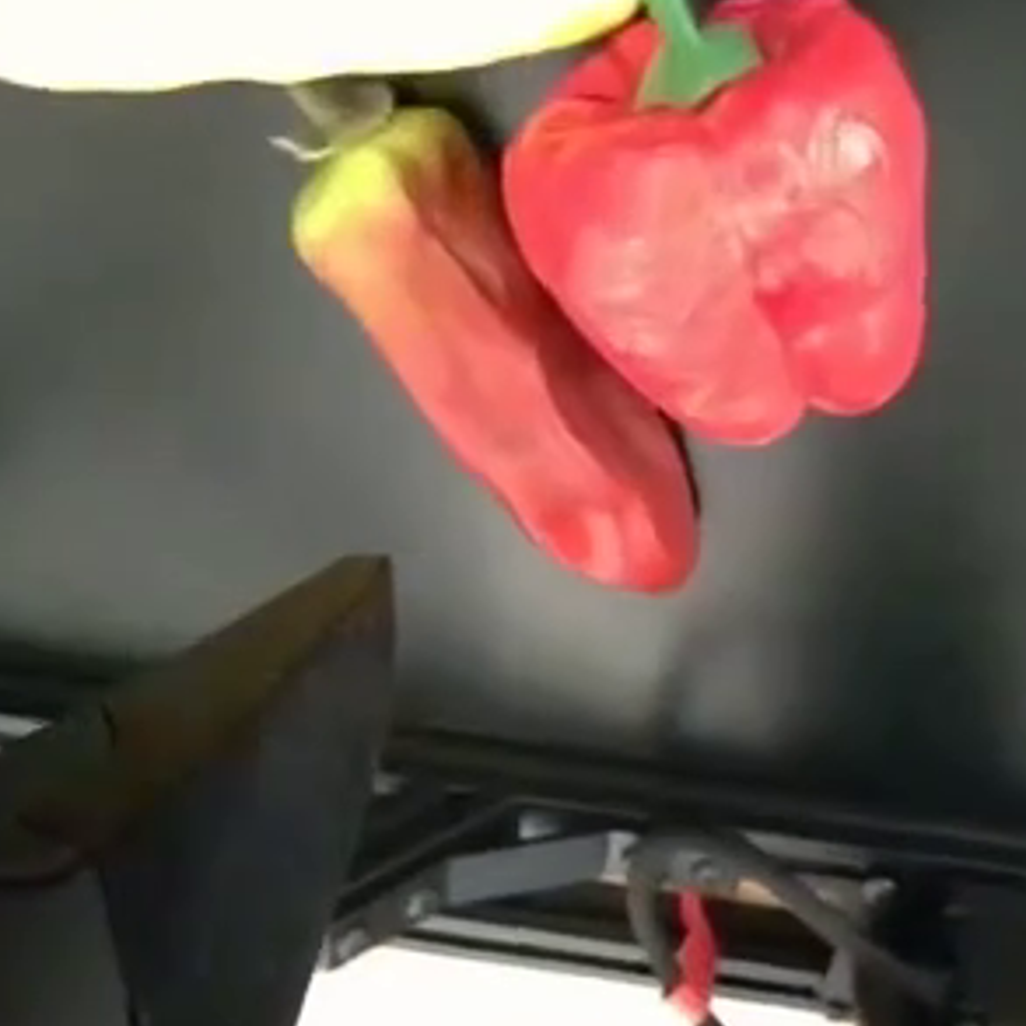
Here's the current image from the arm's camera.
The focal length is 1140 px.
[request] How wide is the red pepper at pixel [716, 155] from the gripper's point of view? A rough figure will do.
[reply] Roughly 0.07 metres.
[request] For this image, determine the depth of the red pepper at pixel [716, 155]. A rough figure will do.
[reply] Approximately 0.17 metres.
